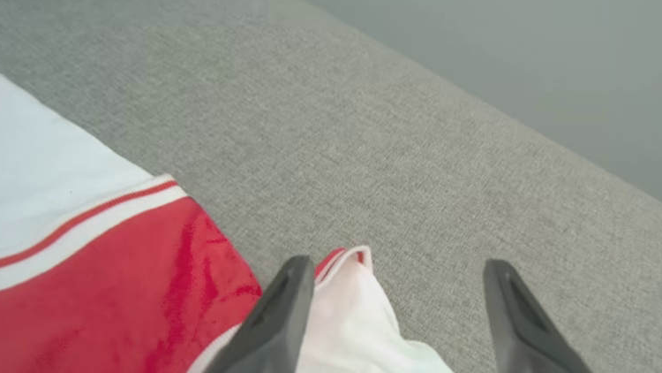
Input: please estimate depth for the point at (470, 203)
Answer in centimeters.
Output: 21.0
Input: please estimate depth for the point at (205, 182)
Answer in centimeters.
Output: 19.8
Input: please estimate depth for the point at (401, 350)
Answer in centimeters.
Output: 13.3
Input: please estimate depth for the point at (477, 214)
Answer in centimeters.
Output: 20.6
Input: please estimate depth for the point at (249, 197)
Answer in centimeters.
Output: 19.6
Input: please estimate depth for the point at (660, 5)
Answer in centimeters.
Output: 33.0
